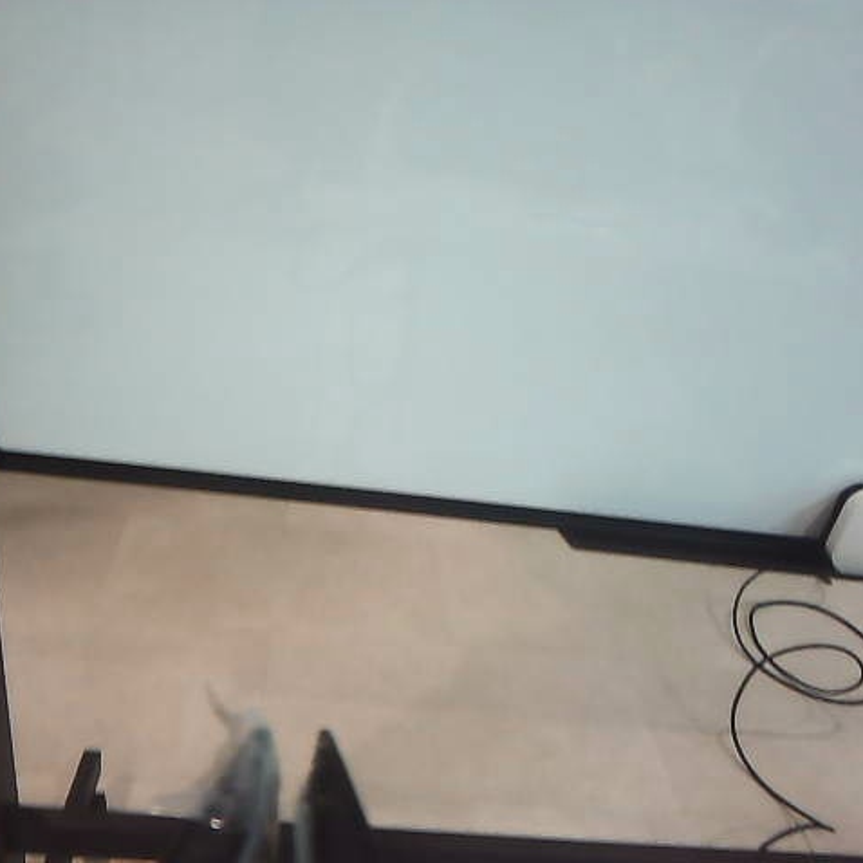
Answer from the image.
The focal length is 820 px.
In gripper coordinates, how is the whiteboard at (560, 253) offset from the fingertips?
Right 11.4 cm, down 5.8 cm, forward 39.2 cm
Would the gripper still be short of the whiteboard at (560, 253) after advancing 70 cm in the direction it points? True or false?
False
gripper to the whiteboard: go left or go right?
right
